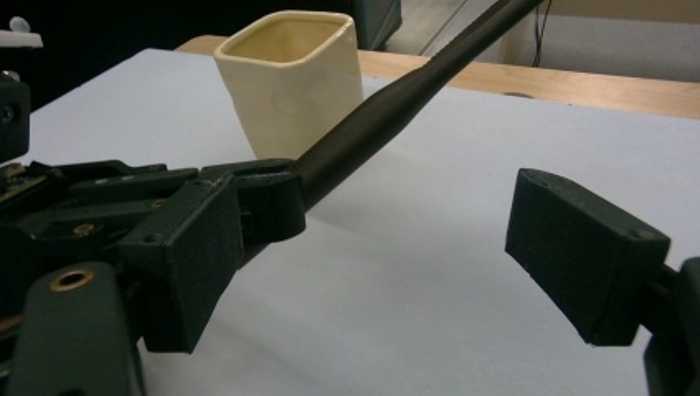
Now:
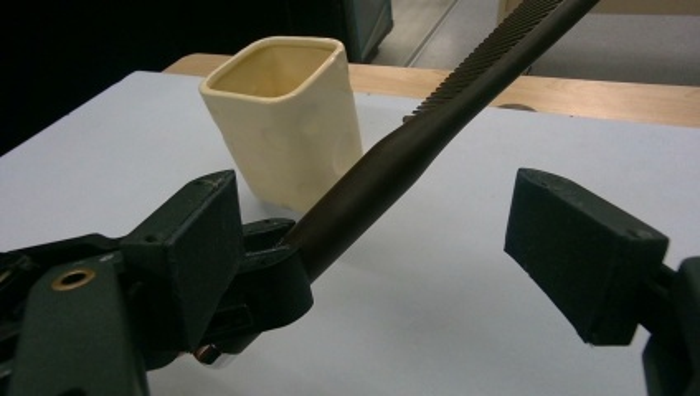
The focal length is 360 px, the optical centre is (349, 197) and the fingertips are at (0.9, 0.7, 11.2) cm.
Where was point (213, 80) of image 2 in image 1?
[228, 46]
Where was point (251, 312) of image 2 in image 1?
[254, 222]
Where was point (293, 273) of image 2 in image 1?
[291, 195]
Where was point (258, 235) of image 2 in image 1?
[263, 168]
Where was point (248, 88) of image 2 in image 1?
[259, 58]
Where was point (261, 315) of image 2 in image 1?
[262, 228]
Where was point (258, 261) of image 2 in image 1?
[263, 181]
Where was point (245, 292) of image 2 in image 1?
[249, 205]
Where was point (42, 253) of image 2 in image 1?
[71, 170]
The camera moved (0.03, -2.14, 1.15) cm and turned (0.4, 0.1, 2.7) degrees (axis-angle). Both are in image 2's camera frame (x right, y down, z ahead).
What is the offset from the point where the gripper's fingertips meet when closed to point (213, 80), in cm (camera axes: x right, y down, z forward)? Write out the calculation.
In image 1: (228, 46)
Lens distortion: small
Corrected for the turn = (228, 46) rotated by (-0.4, -0.1, -2.7) degrees = (221, 55)
Disparity in y = 55 − 80 = -25 px
Pixels from centre = 55 − 197 = -142 px
Depth = (focal length × move down − pixels from centre × move ahead) ÷ disparity = (360 × (-2.14) − (-142) × 1.15) ÷ (-25) = (-770.4 − (-163.3)) ÷ (-25) = -607.1 ÷ (-25) = 24.3 cm
Right of the camera = (x − centre x) × depth ÷ focal length = (213 − 349) × 24.3 ÷ 360 = -9.2 cm
Down from the camera = (y − centre y) × depth ÷ focal length = (80 − 197) × 24.3 ÷ 360 = -7.9 cm
Offset = (right, down, depth) − fingertips = (-9.2, -7.9, 24.3) − (0.9, 0.7, 11.2) = (-10.1, -8.6, 13.1) cm
Between the fingers? no
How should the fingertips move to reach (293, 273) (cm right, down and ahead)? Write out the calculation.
In image 1: (291, 195)
Lens distortion: small
Corrected for the turn = (291, 195) rotated by (-0.4, -0.1, -2.7) degrees = (290, 200)
Disparity in y = 200 − 273 = -73 px
Pixels from centre = 200 − 197 = 3 px
Depth = (focal length × move down − pixels from centre × move ahead) ÷ disparity = (360 × (-2.14) − 3 × 1.15) ÷ (-73) = (-770.4 − 3.45) ÷ (-73) = -773.85 ÷ (-73) = 10.6 cm
Right of the camera = (x − centre x) × depth ÷ focal length = (293 − 349) × 10.6 ÷ 360 = -1.6 cm
Down from the camera = (y − centre y) × depth ÷ focal length = (273 − 197) × 10.6 ÷ 360 = 2.2 cm
Offset = (right, down, depth) − fingertips = (-1.6, 2.2, 10.6) − (0.9, 0.7, 11.2) = (-2.5, 1.5, -0.6) cm
Between the fingers? maybe
